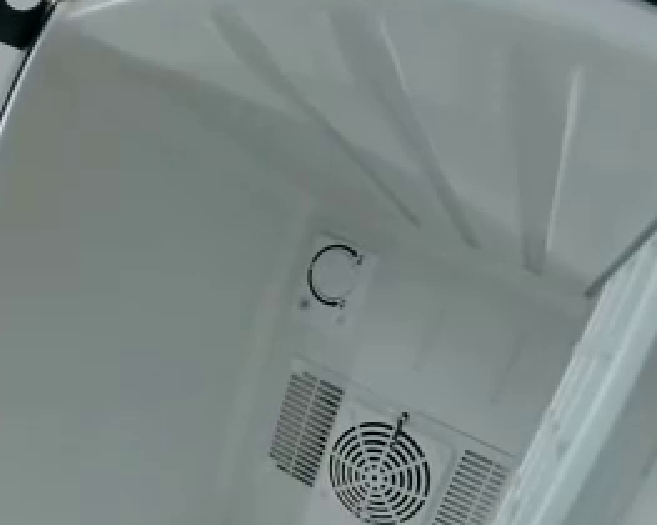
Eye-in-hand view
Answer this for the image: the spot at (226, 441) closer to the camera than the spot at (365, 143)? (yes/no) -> No.
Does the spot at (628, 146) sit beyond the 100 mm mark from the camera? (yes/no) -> No.
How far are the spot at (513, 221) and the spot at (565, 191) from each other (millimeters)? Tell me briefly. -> The spot at (565, 191) lies at a distance from the spot at (513, 221) of about 49 mm.
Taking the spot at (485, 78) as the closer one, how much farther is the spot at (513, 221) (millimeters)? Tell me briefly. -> The extra depth of the spot at (513, 221) over the spot at (485, 78) is 70 mm.
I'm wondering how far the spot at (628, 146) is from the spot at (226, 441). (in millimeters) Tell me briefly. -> The Euclidean distance from the spot at (226, 441) to the spot at (628, 146) measures 338 mm.
